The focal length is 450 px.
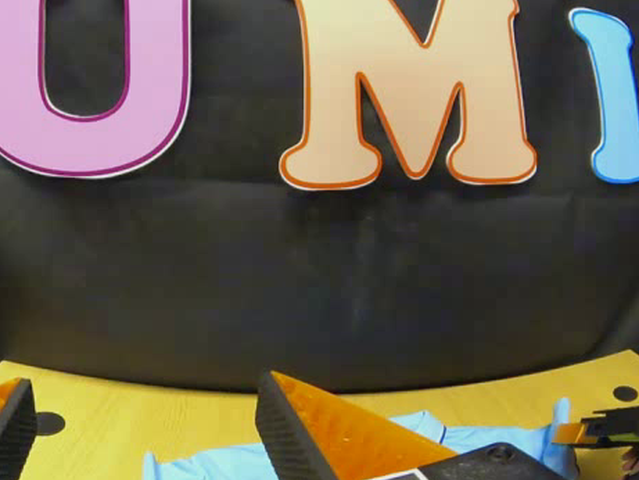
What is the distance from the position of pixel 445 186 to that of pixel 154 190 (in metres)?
0.328

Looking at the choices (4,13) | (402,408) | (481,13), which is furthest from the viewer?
(402,408)

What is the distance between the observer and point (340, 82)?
0.447 metres

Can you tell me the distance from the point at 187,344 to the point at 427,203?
337mm

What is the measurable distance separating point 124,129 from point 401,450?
420mm

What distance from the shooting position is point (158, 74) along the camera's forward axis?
1.307 feet

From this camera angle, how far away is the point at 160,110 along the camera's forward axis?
1.340ft

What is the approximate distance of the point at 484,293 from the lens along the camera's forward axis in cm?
55.5

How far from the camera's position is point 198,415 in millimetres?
483

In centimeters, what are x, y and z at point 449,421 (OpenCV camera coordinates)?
(18.8, 25.7, 51.4)

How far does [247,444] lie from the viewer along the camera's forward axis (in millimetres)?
435

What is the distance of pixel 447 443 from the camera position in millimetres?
453

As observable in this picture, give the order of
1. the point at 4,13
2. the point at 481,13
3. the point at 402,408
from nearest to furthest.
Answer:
1. the point at 4,13
2. the point at 481,13
3. the point at 402,408

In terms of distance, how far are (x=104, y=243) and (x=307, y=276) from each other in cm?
23.2

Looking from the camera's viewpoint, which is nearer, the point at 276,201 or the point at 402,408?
the point at 276,201

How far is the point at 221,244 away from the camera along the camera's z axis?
1.548 ft

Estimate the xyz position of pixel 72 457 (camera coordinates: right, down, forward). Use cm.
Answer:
(-22.5, 26.8, 35.9)

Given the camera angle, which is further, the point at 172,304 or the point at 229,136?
the point at 172,304

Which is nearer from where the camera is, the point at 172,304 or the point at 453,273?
the point at 172,304

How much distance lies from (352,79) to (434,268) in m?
0.261

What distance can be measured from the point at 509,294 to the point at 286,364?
0.313 meters

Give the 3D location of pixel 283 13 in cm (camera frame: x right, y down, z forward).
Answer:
(-2.1, -27.4, 42.5)

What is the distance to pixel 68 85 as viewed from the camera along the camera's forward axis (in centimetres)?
38.9
